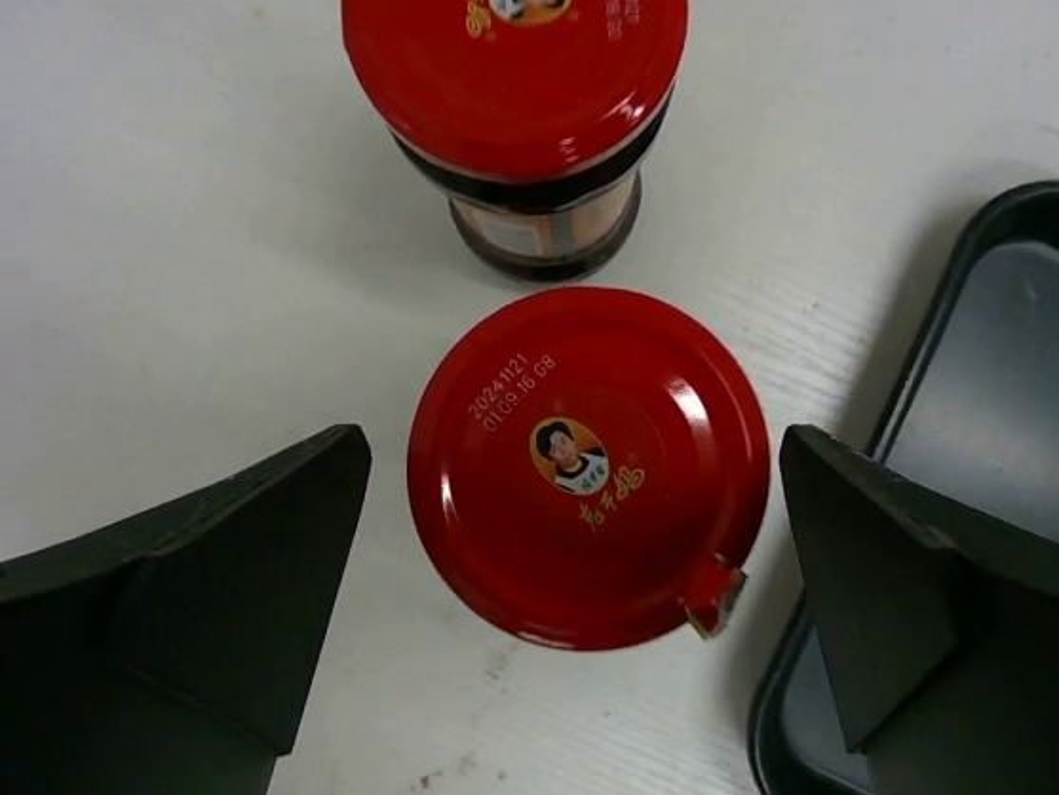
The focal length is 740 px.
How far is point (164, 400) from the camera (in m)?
0.265
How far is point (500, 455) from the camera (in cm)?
13.8
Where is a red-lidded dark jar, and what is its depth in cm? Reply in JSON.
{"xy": [518, 21], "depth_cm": 13.8}
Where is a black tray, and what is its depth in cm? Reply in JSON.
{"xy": [1058, 379], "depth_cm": 27.3}
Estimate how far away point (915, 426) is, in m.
0.270
